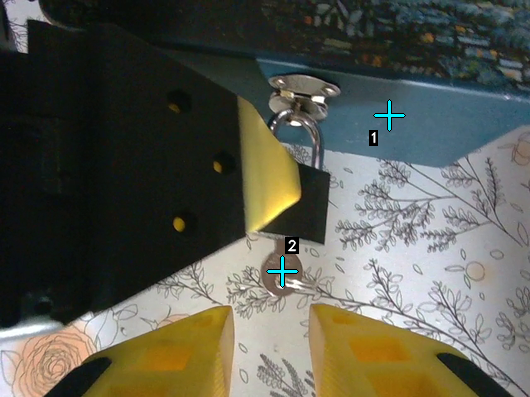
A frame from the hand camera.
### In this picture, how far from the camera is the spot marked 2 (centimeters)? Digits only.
15.5

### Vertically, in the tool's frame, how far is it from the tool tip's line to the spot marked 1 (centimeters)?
4.8 up

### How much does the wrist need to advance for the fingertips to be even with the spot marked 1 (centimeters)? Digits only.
5.3

